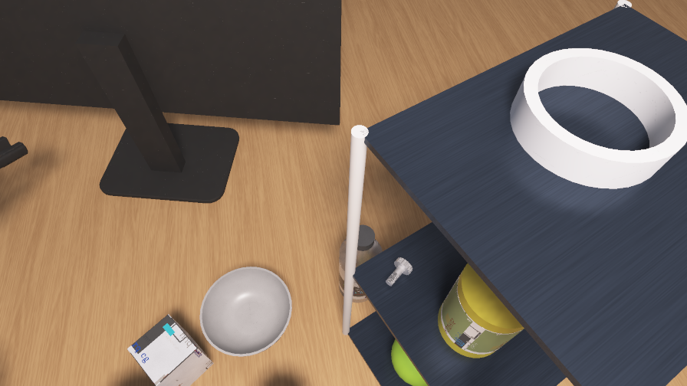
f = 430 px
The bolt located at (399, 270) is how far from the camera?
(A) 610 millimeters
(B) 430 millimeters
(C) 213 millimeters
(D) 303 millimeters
(B) 430 millimeters
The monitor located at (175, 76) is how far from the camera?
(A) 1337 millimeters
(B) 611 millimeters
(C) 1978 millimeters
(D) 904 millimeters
(B) 611 millimeters
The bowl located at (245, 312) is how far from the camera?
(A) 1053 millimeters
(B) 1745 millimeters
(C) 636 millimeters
(C) 636 millimeters
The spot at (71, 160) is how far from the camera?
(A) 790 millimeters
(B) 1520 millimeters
(A) 790 millimeters
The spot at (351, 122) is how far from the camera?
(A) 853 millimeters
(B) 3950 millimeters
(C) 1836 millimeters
(A) 853 millimeters
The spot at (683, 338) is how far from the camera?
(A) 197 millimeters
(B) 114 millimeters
(A) 197 millimeters
